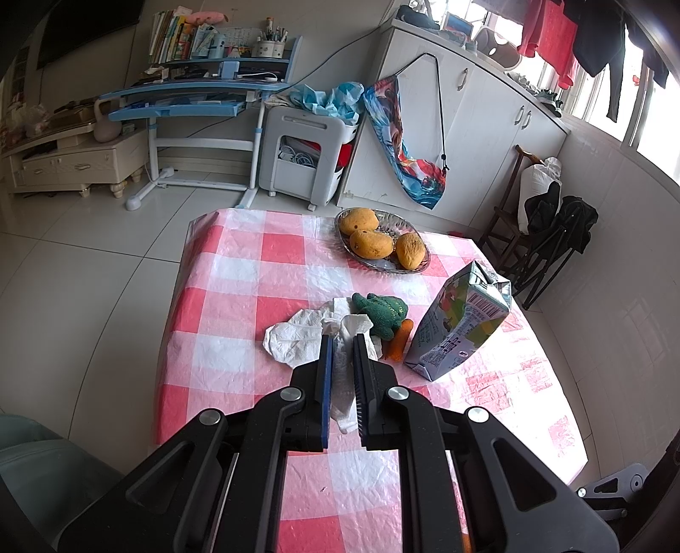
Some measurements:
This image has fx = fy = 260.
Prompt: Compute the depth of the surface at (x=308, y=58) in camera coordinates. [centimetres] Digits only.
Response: 95.1

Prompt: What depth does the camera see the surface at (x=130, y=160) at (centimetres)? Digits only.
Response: 93.7

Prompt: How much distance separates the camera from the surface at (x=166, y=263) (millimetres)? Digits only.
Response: 802

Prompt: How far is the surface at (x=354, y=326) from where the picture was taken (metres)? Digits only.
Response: 0.130

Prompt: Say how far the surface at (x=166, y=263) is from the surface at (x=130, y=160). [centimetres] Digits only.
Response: 73.0

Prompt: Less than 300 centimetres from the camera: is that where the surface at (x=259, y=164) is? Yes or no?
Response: Yes.

